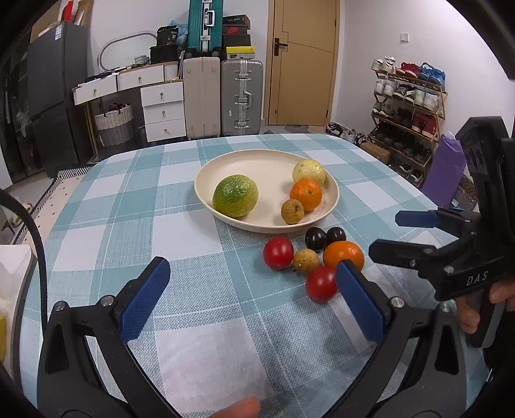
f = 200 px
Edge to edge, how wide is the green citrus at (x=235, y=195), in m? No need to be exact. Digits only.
0.05
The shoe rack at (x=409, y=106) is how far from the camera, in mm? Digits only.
1188
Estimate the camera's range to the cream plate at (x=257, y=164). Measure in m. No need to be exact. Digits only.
0.36
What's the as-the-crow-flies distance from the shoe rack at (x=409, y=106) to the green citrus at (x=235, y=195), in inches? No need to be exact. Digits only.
75
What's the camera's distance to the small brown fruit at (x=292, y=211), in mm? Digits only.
224
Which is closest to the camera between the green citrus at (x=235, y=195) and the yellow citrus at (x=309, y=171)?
green citrus
